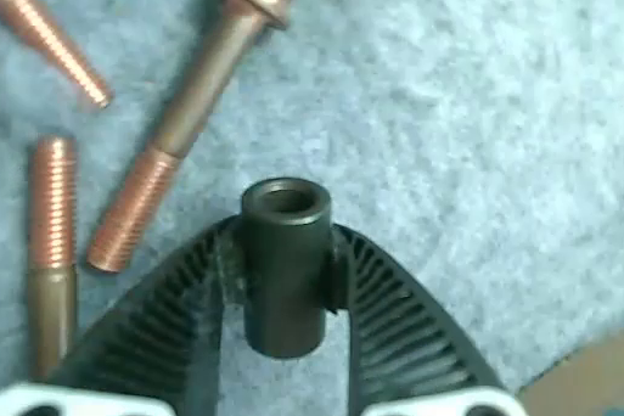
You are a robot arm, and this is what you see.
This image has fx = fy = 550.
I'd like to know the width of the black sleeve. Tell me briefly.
Looks like 18 millimetres.
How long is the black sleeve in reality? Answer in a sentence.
It comes to about 38 millimetres.
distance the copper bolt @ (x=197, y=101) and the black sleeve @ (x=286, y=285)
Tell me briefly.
Straight line: 44 millimetres.
